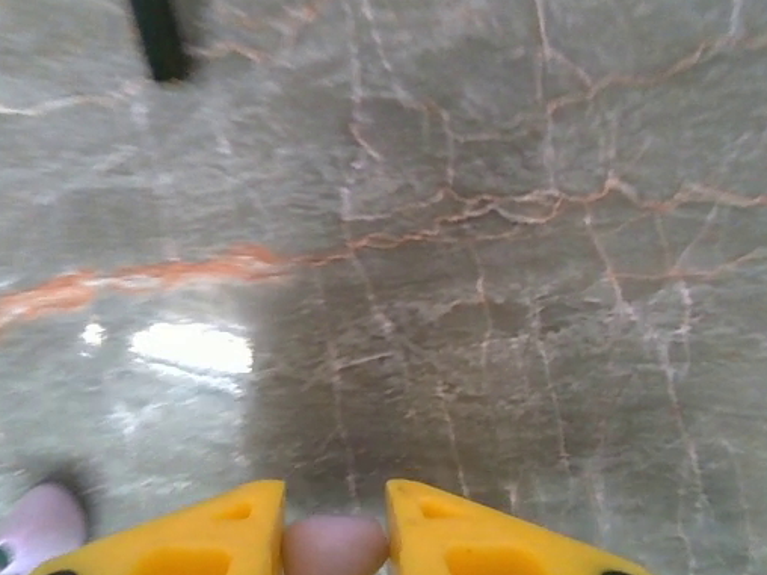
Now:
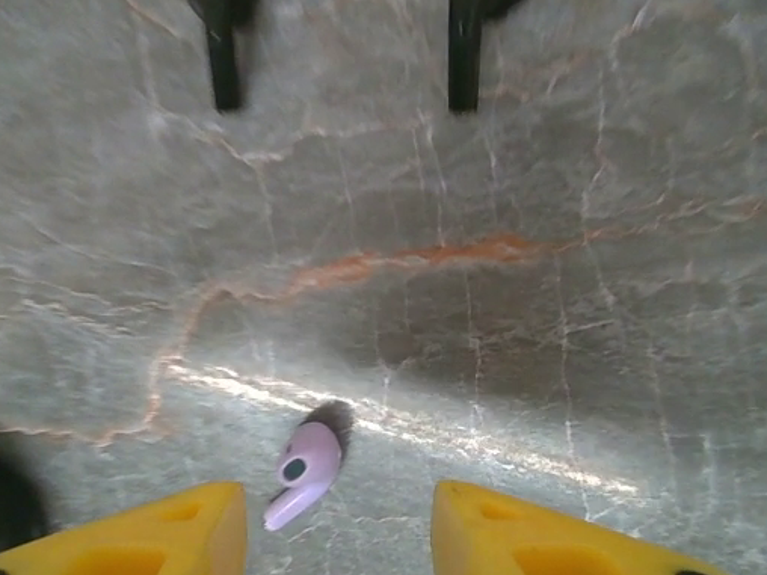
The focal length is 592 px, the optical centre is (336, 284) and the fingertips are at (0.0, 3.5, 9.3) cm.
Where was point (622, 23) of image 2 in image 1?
out of view
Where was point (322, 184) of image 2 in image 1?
[13, 182]
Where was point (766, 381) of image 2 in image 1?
[577, 422]
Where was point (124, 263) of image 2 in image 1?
out of view
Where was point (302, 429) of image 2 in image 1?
[38, 491]
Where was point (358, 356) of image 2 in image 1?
[92, 402]
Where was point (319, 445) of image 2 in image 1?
[60, 510]
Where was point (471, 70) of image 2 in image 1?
[167, 20]
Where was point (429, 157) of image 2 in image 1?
[142, 143]
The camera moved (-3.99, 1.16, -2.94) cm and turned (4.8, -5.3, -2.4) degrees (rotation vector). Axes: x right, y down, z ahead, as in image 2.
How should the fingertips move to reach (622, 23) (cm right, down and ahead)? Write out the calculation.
Same point in image 1: out of view, so can't triangulate
Estimated depth ≈ 11.0 cm
Right of the camera = (x - centre x) * depth / focal length = (622 - 336) * 11.0 / 592 = 5.3 cm
Down from the camera = (y - centre y) * depth / focal length = (23 - 284) * 11.0 / 592 = -4.8 cm
Offset = (right, down, depth) - fingertips = (5.3, -4.8, 11.0) - (0.0, 3.5, 9.3) = (5.3, -8.3, 1.7) cm
Is that point where the fingertips would close? no
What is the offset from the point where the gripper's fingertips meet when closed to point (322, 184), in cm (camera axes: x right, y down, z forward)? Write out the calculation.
Same point in image 1: (13, 182)
Lens distortion: small
Without the rotation = (13, 182) rotated by (-4.8, 5.3, 2.4) degrees = (87, 224)
Disparity in x = 87 - 322 = -235 px
Pixels from centre = 87 - 336 = -249 px
Depth = (focal length * move right - pixels from centre * move ahead) / disparity = (592 * (-3.99) - (-249) * (-2.94)) / (-235) = (-2362.08 - 732.06) / (-235) = -3094.14 / (-235) = 13.2 cm
Right of the camera = (x - centre x) * depth / focal length = (322 - 336) * 13.2 / 592 = -0.3 cm
Down from the camera = (y - centre y) * depth / focal length = (184 - 284) * 13.2 / 592 = -2.2 cm
Offset = (right, down, depth) - fingertips = (-0.3, -2.2, 13.2) - (0.0, 3.5, 9.3) = (-0.3, -5.7, 3.9) cm
Is that point where the fingertips would close? no
